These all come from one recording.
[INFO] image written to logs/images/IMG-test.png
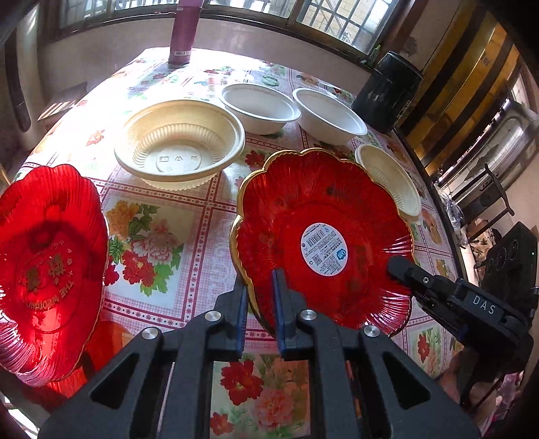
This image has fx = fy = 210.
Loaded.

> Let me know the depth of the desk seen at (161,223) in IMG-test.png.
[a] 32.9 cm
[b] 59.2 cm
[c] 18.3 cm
c
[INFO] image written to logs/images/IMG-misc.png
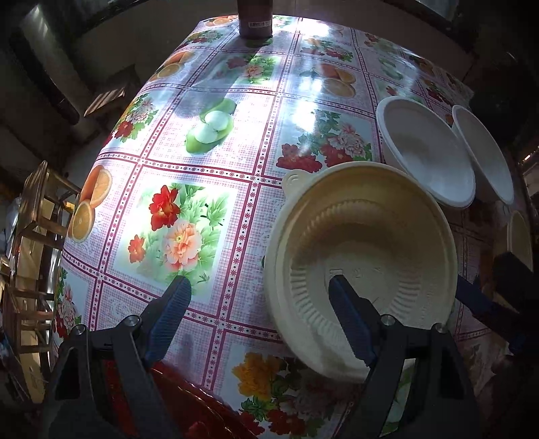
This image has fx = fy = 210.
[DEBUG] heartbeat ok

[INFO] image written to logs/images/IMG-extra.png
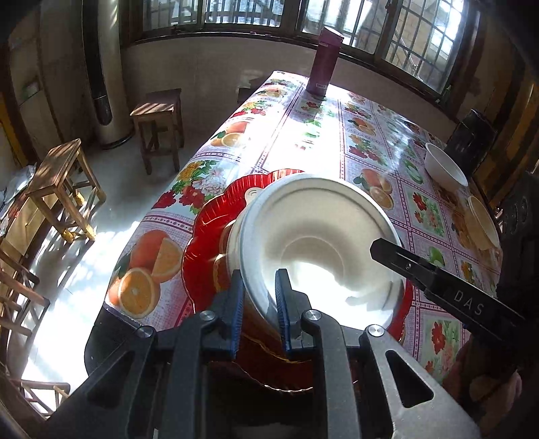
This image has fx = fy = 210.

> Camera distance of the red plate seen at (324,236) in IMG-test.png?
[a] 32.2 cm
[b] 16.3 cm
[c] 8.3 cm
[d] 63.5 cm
b
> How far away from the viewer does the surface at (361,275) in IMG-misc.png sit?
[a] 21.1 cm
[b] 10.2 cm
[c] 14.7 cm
c
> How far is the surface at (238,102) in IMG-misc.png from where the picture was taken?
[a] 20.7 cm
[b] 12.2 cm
a
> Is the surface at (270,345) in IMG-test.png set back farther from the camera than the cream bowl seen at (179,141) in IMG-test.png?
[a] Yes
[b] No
b
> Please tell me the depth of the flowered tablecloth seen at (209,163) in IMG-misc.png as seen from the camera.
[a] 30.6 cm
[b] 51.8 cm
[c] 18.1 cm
c
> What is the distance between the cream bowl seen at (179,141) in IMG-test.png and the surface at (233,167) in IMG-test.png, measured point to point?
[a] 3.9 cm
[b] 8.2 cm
b
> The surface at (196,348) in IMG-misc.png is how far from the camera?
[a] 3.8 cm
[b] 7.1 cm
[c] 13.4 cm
c
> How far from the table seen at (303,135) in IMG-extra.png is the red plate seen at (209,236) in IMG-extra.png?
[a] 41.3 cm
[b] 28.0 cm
b
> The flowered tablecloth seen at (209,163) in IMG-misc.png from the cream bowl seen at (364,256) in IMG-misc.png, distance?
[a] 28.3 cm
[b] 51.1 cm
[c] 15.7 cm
c
